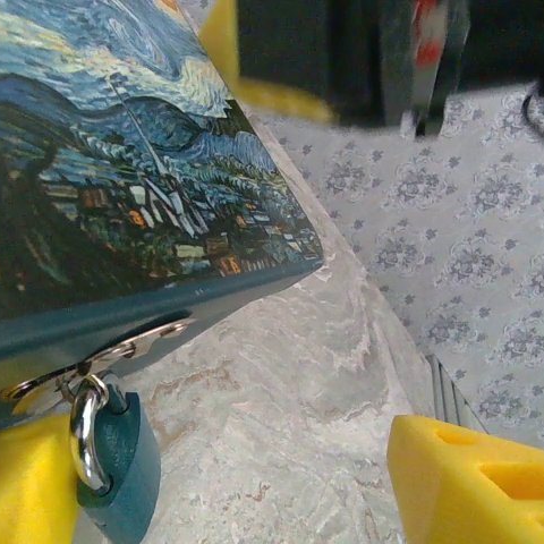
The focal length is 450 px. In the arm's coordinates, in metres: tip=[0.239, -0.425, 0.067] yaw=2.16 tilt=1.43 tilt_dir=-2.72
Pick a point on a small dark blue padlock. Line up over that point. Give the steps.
Small dark blue padlock: at (115, 467)
Where the gripper would land: (163, 475)
Gap right in the picture ~ -0.019 m
Gap up in the picture ~ -0.008 m
Picture right, in the arm's axes = (cos(yaw), sin(yaw)) = (cos(2.16), sin(2.16)) = (-0.556, 0.831)
Picture up, in the arm's axes = (-sin(yaw), cos(yaw)) = (-0.831, -0.556)
Move = gap right * picture right + gap up * picture up = -0.019 * (-0.556, 0.831) + (-0.008) * (-0.831, -0.556) = (0.017, -0.011) m
New position = tip + move = (0.239, -0.425) + (0.017, -0.011) = (0.256, -0.436) m
Distance to move = sqrt(0.017**2 + (-0.011)**2) = 0.02025 m
Already lined up (within 0.02 m)? 0.02025 >= 0.02, so no
